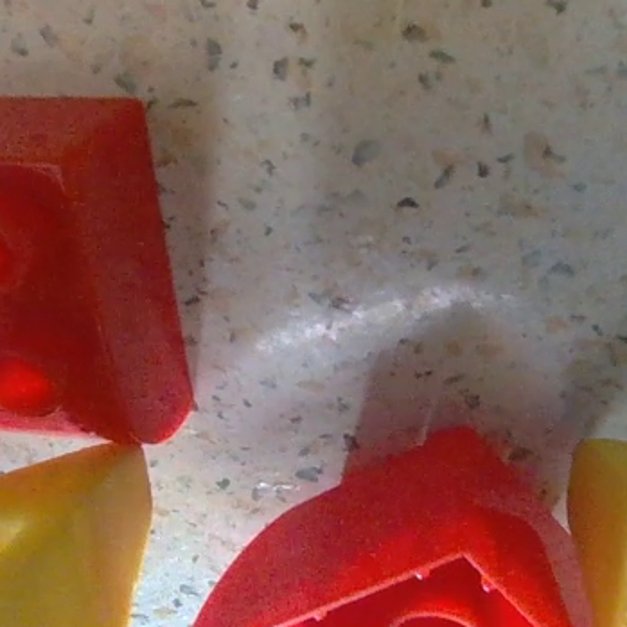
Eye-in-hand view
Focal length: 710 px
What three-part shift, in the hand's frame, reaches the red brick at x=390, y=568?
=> Looks like 0.004 m to the right, 0.001 m down and 0.013 m back.
